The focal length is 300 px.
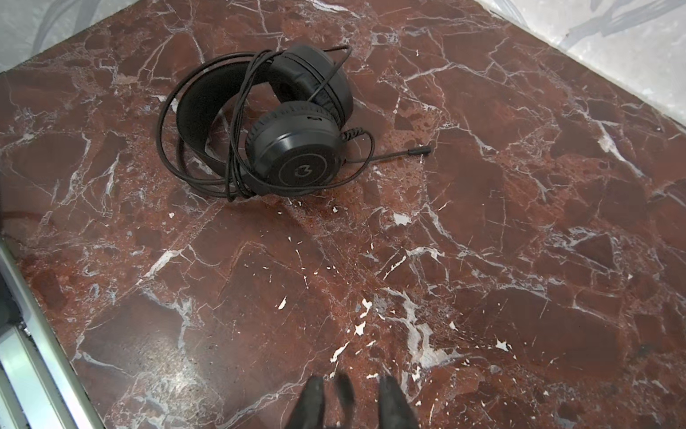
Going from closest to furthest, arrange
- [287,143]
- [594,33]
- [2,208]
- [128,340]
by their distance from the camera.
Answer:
[287,143] → [128,340] → [2,208] → [594,33]

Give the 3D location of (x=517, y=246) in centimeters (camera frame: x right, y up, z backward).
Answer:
(19.8, -3.5, -33.5)

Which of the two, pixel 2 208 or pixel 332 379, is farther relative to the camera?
pixel 2 208

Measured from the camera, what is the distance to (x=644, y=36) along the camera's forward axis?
40.6 cm

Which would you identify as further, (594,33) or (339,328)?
(594,33)

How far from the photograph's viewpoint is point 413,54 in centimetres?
45.2

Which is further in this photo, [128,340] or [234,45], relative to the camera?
[234,45]

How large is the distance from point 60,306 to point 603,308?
56.8cm

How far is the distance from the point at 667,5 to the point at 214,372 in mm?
666

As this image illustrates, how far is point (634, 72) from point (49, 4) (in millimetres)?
907

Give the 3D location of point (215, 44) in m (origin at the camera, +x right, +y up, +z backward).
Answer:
(-0.193, 0.241, -0.462)

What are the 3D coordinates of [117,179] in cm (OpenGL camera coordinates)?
(-27.5, 4.0, -37.3)

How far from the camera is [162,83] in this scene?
0.43 metres

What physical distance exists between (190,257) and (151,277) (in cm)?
4.2

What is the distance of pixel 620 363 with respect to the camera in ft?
0.95

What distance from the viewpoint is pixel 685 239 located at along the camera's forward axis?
13.27 inches

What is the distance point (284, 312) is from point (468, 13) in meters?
0.51

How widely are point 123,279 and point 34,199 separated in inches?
6.25

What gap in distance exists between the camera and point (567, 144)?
38.9 centimetres

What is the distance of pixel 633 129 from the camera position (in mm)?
396

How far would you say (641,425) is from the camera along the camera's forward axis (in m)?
0.27

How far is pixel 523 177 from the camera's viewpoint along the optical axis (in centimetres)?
37.0

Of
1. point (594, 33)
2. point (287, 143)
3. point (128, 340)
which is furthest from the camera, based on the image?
point (594, 33)
